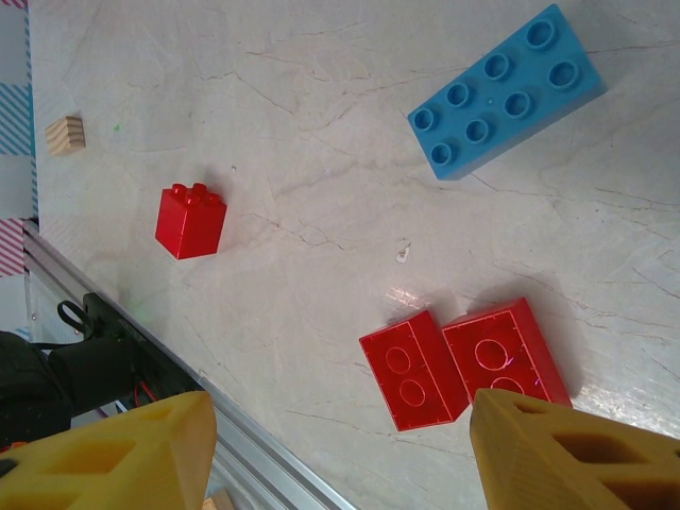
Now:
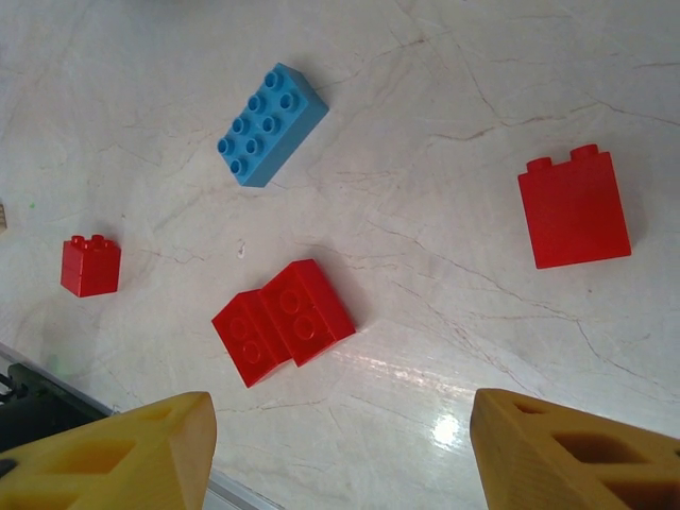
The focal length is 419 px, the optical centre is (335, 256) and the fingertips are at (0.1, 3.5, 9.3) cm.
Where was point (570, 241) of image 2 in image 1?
out of view
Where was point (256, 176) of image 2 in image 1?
[464, 170]
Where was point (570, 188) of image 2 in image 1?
out of view
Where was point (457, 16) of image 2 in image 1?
out of view
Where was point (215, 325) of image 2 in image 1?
[363, 345]
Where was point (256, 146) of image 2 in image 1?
[486, 132]
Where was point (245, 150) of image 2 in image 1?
[464, 134]
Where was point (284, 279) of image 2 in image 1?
[490, 327]
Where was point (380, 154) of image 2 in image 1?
out of view
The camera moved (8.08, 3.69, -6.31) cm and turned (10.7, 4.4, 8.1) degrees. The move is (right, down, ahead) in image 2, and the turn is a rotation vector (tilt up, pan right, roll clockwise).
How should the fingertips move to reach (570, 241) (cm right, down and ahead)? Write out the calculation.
Same point in image 1: out of view, so can't triangulate
Estimated depth ~ 15.6 cm
Right of the camera = (x - centre x) * depth / focal length = (570 - 335) * 15.6 / 419 = 8.7 cm
Down from the camera = (y - centre y) * depth / focal length = (241 - 256) * 15.6 / 419 = -0.6 cm
Offset = (right, down, depth) - fingertips = (8.7, -0.6, 15.6) - (0.1, 3.5, 9.3) = (8.6, -4.1, 6.3) cm
Between the fingers? no
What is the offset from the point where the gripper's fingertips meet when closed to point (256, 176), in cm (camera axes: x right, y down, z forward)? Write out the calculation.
Same point in image 1: (464, 170)
Lens distortion: small
Without the rotation = (464, 170) rotated by (-10.7, -4.4, -8.1) degrees = (420, 236)
Parallax in x = 420 - 256 = 164 px
Pixels from centre = 420 - 335 = 85 px
Depth = (focal length * move right - pixels from centre * move ahead) / parallax = (419 * 8.08 - 85 * (-6.31)) / 164 = (3385.52 - (-536.35)) / 164 = 3921.87 / 164 = 23.9 cm
Right of the camera = (x - centre x) * depth / focal length = (256 - 335) * 23.9 / 419 = -4.5 cm
Down from the camera = (y - centre y) * depth / focal length = (176 - 256) * 23.9 / 419 = -4.6 cm
Offset = (right, down, depth) - fingertips = (-4.5, -4.6, 23.9) - (0.1, 3.5, 9.3) = (-4.6, -8.1, 14.6) cm
Between the fingers? no
